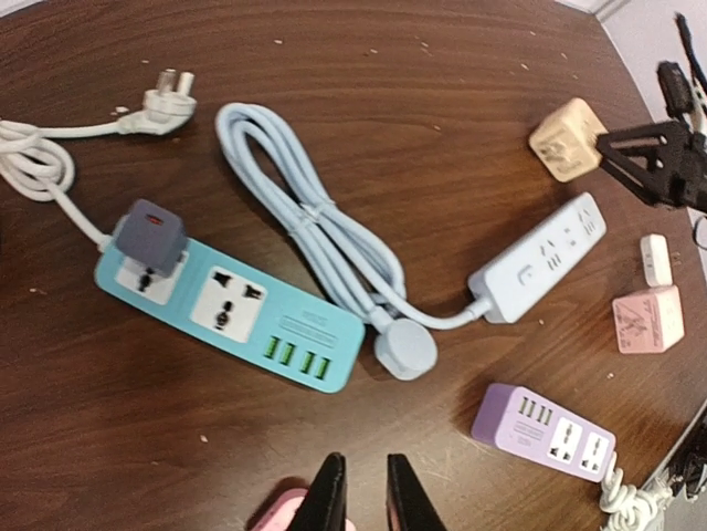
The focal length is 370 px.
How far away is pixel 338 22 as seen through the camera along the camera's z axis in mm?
288

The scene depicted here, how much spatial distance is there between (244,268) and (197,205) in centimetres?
6.6

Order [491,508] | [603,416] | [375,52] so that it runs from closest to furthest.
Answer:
[491,508] → [375,52] → [603,416]

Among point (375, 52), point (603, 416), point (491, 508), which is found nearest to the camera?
point (491, 508)

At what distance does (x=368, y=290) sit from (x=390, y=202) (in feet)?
0.230

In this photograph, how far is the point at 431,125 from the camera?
0.297m

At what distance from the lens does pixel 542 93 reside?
0.362 m

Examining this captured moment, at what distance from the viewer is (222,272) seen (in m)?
0.197

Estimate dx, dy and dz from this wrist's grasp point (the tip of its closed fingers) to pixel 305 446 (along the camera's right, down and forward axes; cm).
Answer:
(-3.9, 5.8, 13.1)

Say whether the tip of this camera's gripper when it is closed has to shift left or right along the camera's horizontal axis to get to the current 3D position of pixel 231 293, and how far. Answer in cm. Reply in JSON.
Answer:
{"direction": "left", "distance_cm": 7.4}

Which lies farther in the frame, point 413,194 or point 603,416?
point 603,416

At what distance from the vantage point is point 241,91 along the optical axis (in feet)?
0.816

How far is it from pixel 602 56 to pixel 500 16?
23.2 centimetres

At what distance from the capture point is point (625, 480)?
0.318 m

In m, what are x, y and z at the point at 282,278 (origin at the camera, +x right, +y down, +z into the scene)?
(-0.052, 0.001, 0.238)

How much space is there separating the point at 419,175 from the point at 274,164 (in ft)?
0.368

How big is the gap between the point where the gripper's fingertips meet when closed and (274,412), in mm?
145

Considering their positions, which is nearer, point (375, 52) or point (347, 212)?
point (347, 212)

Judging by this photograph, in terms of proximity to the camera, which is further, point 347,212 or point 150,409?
point 347,212

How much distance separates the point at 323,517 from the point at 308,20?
35.4cm

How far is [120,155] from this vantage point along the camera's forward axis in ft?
0.701

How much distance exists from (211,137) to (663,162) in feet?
1.160

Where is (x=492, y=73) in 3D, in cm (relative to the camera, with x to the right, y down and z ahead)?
(13.7, -21.4, 33.8)

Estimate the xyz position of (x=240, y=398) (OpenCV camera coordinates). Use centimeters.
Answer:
(-7.7, 7.7, 21.7)

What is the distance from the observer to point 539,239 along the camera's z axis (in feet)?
0.916

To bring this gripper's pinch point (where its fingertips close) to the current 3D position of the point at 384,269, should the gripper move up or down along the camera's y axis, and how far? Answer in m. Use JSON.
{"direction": "up", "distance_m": 0.058}

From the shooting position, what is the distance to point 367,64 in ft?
0.947
